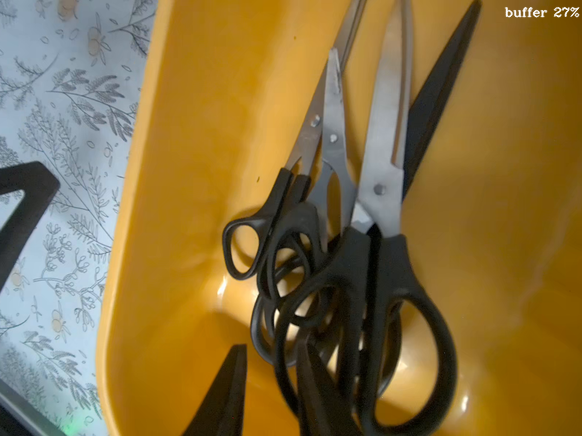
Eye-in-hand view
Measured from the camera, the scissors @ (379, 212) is 100 mm away.
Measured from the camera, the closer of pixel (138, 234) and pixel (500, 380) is pixel (138, 234).
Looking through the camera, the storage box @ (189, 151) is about 95 mm away.
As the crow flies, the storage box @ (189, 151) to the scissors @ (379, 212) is 79 mm.
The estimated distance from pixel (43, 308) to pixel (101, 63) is 189 mm.
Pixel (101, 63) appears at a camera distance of 156 mm.
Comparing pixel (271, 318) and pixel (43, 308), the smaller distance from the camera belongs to pixel (271, 318).
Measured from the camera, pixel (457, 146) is 111 mm away.
